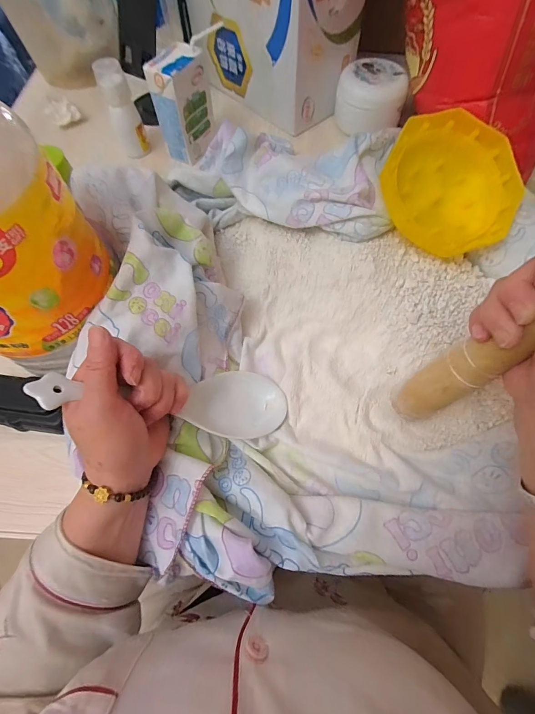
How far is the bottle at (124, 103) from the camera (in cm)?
44.2
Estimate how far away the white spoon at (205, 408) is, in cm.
29.2
